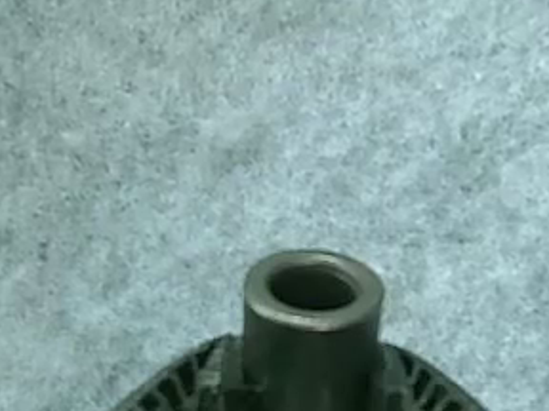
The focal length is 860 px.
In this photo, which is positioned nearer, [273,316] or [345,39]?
[273,316]

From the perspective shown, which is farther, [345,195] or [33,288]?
[33,288]

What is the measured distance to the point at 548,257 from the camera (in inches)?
6.27

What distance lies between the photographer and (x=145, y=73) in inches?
8.30

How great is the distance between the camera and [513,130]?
168mm

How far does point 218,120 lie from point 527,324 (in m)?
0.084

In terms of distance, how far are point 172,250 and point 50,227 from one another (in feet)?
0.116

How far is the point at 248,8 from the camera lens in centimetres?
20.2

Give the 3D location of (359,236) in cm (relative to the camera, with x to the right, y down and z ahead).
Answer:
(1.8, 0.7, 17.7)

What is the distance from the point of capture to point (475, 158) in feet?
0.558

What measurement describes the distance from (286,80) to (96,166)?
0.171ft

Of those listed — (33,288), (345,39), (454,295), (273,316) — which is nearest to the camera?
(273,316)

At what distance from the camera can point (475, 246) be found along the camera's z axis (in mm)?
166

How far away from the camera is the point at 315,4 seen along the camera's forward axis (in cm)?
19.4

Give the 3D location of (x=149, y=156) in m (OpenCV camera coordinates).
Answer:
(-0.029, -0.011, 0.205)

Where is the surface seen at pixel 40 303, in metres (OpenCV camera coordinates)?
(-0.055, 0.023, 0.210)

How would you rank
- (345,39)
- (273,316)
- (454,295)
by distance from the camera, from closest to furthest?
(273,316) → (454,295) → (345,39)

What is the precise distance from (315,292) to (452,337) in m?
0.054

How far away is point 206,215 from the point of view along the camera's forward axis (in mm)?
194

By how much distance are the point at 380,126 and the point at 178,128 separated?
50 mm

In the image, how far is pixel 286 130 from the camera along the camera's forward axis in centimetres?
19.1

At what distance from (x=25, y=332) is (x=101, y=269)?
25 mm

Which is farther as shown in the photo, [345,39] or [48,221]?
[48,221]
